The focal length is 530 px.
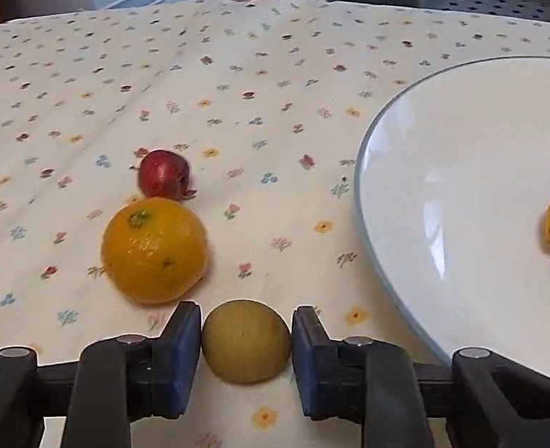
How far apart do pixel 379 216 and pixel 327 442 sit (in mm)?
78

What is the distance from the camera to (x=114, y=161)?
26.2cm

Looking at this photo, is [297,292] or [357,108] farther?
[357,108]

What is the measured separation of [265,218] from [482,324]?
99 millimetres

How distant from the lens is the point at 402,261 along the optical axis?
0.18 meters

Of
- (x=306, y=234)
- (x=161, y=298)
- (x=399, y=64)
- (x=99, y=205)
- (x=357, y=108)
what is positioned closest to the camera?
(x=161, y=298)

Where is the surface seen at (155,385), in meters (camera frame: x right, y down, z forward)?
(-0.022, 0.030, 0.095)

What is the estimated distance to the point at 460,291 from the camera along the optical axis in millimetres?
182

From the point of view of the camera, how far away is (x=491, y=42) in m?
0.34

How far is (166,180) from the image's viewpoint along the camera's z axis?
228mm

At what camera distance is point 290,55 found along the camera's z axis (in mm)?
341

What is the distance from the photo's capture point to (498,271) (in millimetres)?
186

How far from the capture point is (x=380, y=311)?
7.25 inches

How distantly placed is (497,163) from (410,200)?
50 millimetres

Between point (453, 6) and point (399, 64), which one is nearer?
point (399, 64)

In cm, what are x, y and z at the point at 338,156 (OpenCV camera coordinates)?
(3.0, -3.2, 25.2)

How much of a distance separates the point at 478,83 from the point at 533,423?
0.629 feet
